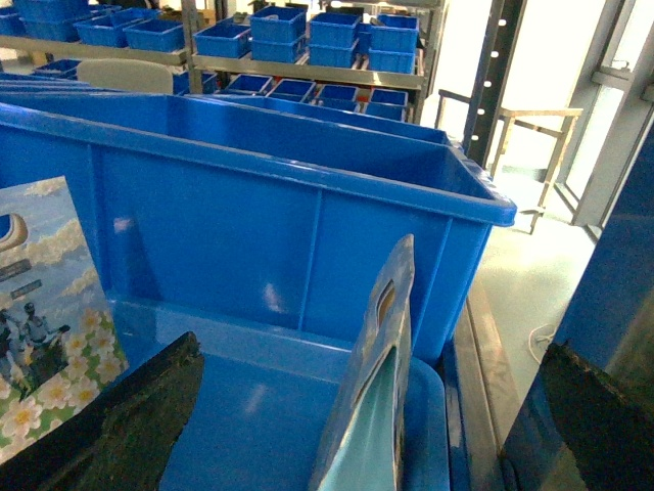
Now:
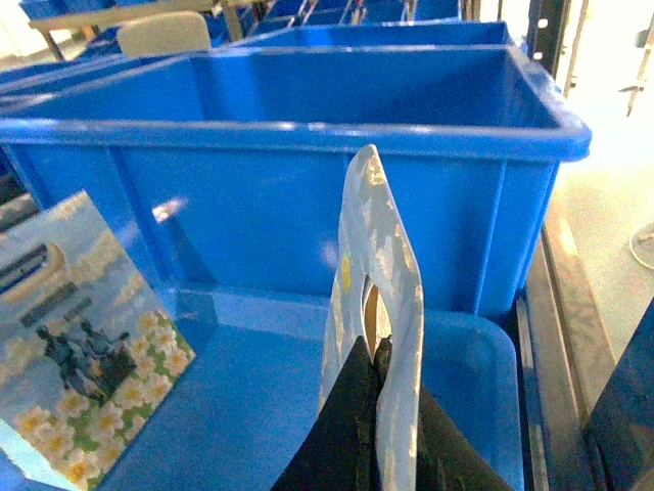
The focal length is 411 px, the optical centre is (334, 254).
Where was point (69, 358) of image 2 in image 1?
[5, 337]
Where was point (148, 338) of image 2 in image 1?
[87, 337]
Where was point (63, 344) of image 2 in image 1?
[3, 321]
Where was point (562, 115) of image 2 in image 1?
[494, 193]
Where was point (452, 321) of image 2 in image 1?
hidden
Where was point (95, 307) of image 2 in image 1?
[44, 291]
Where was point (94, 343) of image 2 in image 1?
[33, 328]
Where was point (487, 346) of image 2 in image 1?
[419, 383]
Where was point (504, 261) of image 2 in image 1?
[440, 307]
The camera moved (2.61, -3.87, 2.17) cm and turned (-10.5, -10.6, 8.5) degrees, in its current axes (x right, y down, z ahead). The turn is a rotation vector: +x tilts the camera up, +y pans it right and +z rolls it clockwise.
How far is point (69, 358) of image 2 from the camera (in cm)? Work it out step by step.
Same point in image 1: (5, 337)
Lens distortion: small
Corrected for the turn = (5, 337) rotated by (10.5, 10.6, -8.5) degrees = (129, 292)
Disparity in y = 292 - 358 = -66 px
Pixels from centre = 292 - 254 = 38 px
Depth = (focal length * move down - pixels from centre * move ahead) / disparity = (411 * (-3.87) - 38 * 2.17) / (-66) = (-1590.57 - 82.46) / (-66) = -1673.03 / (-66) = 25.3 cm
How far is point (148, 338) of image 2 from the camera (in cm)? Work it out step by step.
Same point in image 1: (87, 337)
Lens distortion: small
Corrected for the turn = (87, 337) rotated by (10.5, 10.6, -8.5) degrees = (193, 283)
Disparity in y = 283 - 338 = -55 px
Pixels from centre = 283 - 254 = 29 px
Depth = (focal length * move down - pixels from centre * move ahead) / disparity = (411 * (-3.87) - 29 * 2.17) / (-55) = (-1590.57 - 62.93) / (-55) = -1653.5 / (-55) = 30.1 cm
